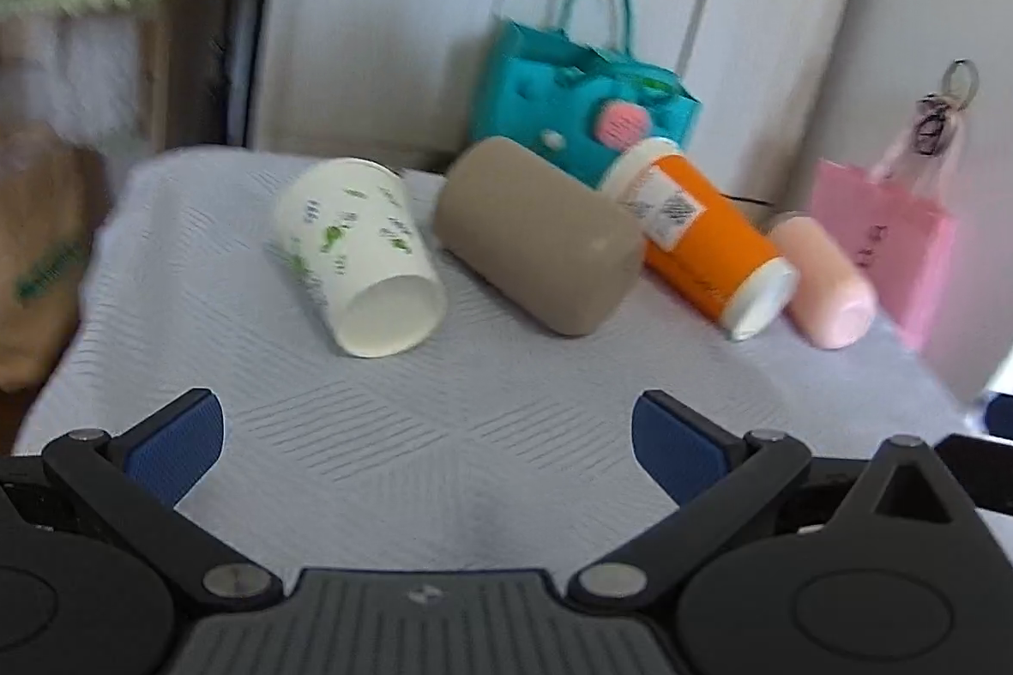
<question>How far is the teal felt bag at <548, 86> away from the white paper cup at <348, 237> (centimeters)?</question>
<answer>They're about 58.3 cm apart.</answer>
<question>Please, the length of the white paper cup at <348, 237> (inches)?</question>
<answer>3.9 in or so.</answer>
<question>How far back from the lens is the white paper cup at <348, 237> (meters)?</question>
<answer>Approximately 0.282 m.</answer>
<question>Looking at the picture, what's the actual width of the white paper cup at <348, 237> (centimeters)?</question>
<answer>About 5.9 cm across.</answer>
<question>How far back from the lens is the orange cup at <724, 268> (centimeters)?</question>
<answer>The camera is 36.3 cm from the orange cup at <724, 268>.</answer>
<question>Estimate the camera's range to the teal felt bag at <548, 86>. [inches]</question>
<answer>Close to 31.2 in.</answer>
